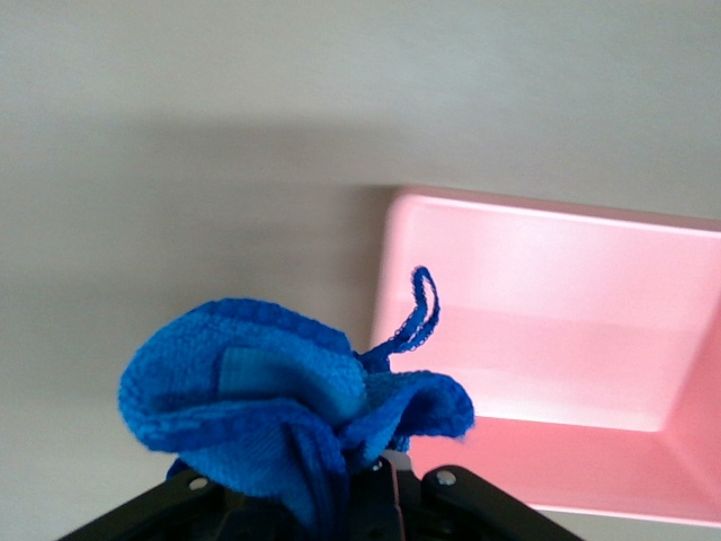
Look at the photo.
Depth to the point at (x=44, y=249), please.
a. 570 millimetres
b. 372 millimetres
b
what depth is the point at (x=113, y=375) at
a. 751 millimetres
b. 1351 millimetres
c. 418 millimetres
c
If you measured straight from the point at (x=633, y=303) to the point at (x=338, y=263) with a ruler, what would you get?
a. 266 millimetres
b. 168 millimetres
a
